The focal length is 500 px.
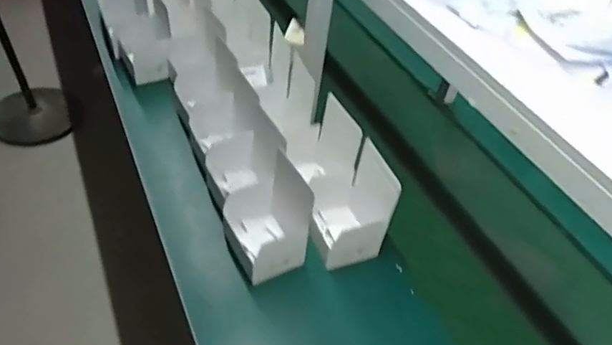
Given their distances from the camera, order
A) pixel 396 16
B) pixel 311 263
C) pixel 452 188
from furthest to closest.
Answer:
pixel 452 188 → pixel 311 263 → pixel 396 16

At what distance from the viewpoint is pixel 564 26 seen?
821 mm

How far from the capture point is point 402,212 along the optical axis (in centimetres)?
106.5

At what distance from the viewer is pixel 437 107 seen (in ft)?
4.909

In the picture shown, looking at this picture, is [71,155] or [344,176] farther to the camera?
[71,155]

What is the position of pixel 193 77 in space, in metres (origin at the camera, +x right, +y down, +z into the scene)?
(-0.286, -0.235, 1.270)

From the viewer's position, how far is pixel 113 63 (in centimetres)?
139.8

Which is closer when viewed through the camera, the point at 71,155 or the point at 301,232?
the point at 301,232

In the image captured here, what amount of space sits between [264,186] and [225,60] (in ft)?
1.225

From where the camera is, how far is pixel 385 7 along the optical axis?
3.010 feet

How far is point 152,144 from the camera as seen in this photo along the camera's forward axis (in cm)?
121.7

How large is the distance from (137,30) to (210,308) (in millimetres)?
879

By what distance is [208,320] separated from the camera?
35.81 inches

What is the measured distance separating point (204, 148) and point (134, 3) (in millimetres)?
645

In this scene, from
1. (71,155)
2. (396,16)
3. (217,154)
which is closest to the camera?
(396,16)

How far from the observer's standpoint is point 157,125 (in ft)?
4.112

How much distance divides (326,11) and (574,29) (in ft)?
1.525

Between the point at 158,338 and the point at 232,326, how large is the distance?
23.7 cm

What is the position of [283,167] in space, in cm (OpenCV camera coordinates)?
(-4.7, -0.7, 98.1)

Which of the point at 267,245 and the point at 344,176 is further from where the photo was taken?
the point at 344,176

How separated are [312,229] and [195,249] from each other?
0.241 m

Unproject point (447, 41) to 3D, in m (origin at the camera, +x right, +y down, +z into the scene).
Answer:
(0.218, -0.201, 0.830)

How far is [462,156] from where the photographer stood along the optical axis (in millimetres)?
1383
